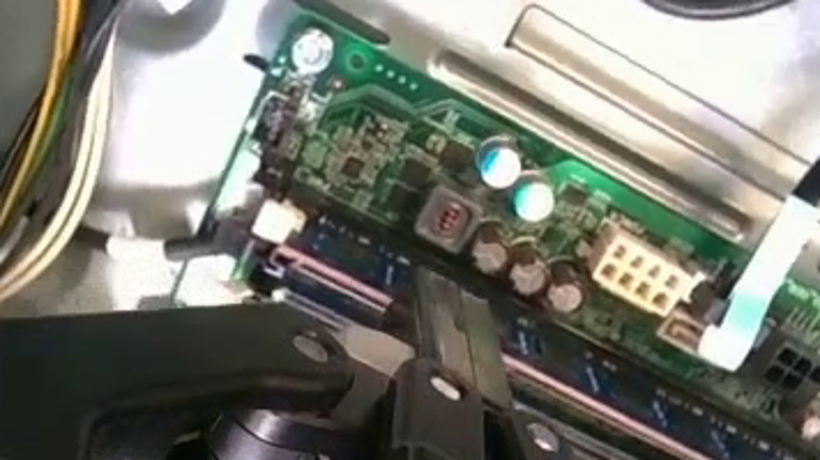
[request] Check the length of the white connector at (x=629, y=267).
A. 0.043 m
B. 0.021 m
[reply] B
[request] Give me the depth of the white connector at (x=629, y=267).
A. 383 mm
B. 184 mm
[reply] B
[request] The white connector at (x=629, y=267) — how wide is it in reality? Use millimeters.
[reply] 11 mm
